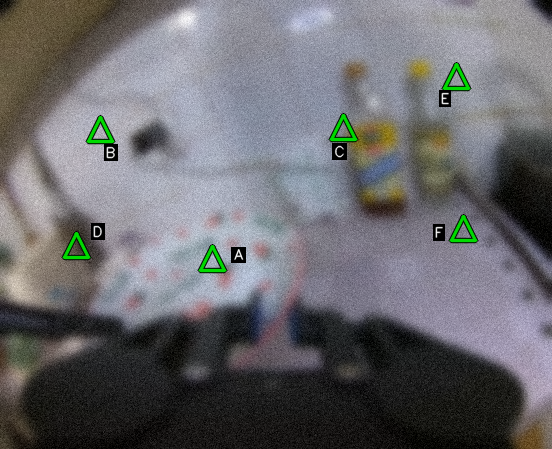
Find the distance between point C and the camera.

Around 16.8 in.

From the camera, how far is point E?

Around 13.3 in.

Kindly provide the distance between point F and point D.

Around 34.4 in.

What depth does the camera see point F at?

Around 12.9 in.

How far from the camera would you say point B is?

Around 17.6 in.

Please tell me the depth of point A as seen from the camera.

Around 9.0 in.

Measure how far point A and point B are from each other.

Around 18.3 in.

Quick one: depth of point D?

Around 21.9 in.

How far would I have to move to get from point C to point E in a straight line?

Around 10.2 in.

